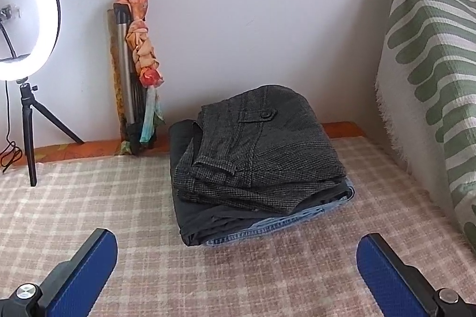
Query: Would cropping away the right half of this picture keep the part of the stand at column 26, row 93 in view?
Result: yes
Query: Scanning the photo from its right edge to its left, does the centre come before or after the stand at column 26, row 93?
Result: before
